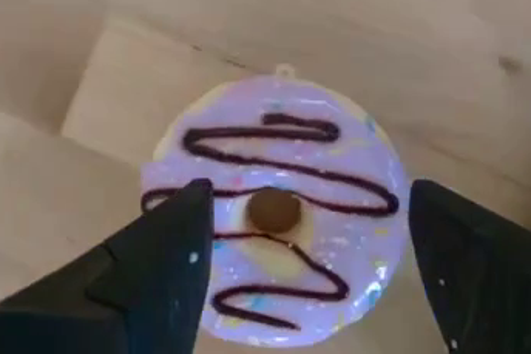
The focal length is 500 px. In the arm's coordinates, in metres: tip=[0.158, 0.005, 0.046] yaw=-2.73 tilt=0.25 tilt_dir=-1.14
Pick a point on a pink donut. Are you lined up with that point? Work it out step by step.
Pink donut: at (277, 224)
Where the gripper would land: (311, 163)
Offset right in the image ~ -0.009 m
Offset up in the image ~ -0.019 m
Image right, in the arm's axes = (cos(yaw), sin(yaw)) = (cos(-2.73), sin(-2.73)) = (-0.916, -0.400)
Image up, in the arm's axes = (-sin(yaw), cos(yaw)) = (0.400, -0.916)
Move = offset right * image right + offset up * image up = -0.009 * (-0.916, -0.400) + (-0.019) * (0.400, -0.916) = (0.001, 0.021) m
Goal = tip + move = (0.158, 0.005) + (0.001, 0.021) = (0.159, 0.026) m
Length of the move = sqrt(0.001**2 + 0.021**2) = 0.021 m
Lined up (within 0.02 m)? 0.021 >= 0.02, so no
